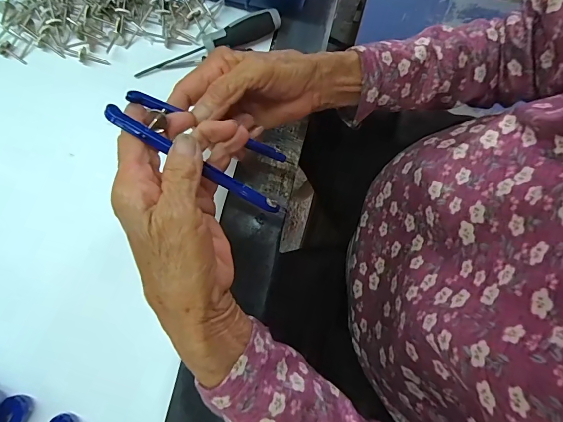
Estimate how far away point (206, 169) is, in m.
0.21
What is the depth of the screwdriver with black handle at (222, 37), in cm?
34.2
